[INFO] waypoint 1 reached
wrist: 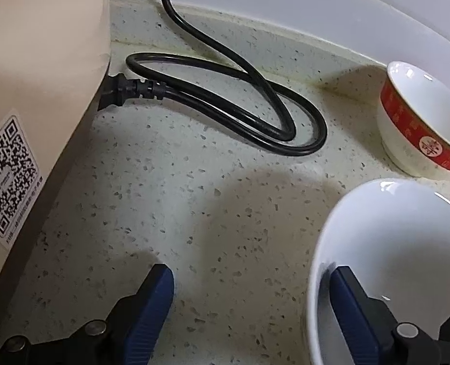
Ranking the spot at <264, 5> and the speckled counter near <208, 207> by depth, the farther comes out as the spot at <264, 5>.
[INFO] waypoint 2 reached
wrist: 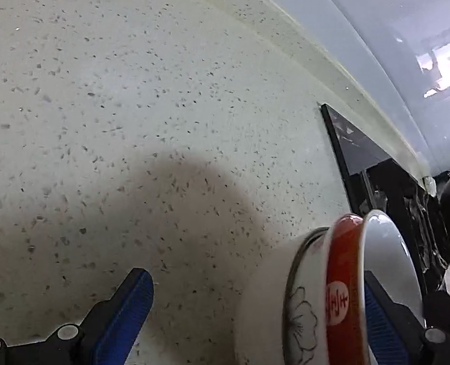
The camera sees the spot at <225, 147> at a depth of 202 mm.
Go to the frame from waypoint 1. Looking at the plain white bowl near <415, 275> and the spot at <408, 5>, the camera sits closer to the plain white bowl near <415, 275>.
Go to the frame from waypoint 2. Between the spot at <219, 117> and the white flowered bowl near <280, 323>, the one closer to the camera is the white flowered bowl near <280, 323>.
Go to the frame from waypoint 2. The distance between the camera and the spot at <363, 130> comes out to 517 mm.
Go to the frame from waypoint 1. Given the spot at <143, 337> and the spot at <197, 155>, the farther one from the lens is the spot at <197, 155>.
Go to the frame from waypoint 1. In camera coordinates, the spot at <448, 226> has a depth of 112 mm.
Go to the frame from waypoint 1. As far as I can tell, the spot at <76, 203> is 137 mm from the camera.
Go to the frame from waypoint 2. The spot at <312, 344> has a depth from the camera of 88 mm.
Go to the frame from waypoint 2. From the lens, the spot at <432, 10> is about 298 mm away.
